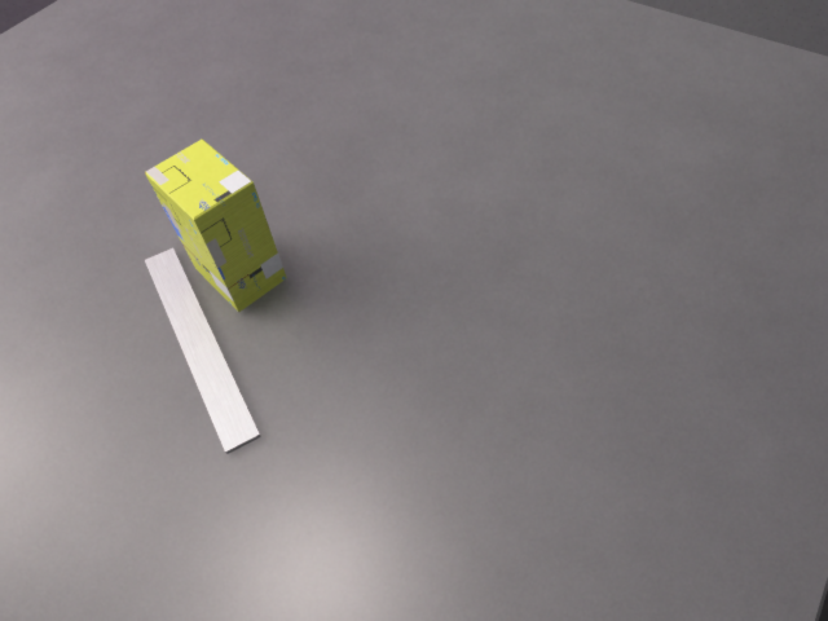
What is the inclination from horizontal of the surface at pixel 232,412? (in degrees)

0

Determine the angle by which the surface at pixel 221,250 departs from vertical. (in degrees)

0

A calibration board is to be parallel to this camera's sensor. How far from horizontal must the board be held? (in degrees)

35

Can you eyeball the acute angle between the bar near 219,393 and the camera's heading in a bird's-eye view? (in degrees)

26

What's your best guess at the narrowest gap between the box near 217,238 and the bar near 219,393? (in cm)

0.7

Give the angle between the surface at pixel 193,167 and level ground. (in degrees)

0

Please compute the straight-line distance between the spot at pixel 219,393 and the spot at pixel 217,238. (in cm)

8.3

